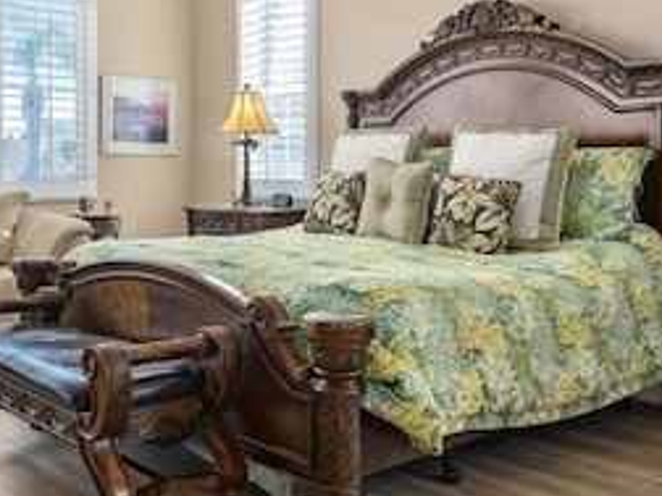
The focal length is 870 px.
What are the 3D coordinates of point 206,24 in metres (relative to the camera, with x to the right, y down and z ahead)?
(-0.99, -1.76, 6.65)

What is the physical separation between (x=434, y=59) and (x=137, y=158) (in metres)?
2.60

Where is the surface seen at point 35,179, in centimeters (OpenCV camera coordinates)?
(-207, -48, 587)

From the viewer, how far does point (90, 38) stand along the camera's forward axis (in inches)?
240

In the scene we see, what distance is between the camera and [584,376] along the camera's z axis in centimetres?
328

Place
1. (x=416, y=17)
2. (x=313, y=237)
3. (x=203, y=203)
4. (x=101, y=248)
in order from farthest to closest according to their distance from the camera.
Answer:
(x=203, y=203) → (x=416, y=17) → (x=313, y=237) → (x=101, y=248)

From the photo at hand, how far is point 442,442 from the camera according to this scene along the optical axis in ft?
8.98

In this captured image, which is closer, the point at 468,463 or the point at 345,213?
the point at 468,463

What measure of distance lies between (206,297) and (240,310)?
0.20m

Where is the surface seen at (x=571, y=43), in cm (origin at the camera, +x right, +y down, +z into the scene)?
(115, -101, 433)

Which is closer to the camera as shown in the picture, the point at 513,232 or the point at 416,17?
the point at 513,232

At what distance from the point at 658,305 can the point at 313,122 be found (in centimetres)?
271

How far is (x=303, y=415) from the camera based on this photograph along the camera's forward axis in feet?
8.49

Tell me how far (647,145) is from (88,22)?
3.92m

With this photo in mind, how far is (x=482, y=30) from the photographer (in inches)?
184

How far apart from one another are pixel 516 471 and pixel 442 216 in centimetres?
113

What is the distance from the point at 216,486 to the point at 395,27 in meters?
3.42

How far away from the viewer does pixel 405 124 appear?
16.7ft

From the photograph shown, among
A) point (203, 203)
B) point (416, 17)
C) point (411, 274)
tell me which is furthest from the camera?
point (203, 203)

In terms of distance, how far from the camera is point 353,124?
5.40 metres

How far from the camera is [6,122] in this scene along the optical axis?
5682 mm

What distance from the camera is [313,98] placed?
5.81 m

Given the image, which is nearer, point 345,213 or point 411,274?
point 411,274
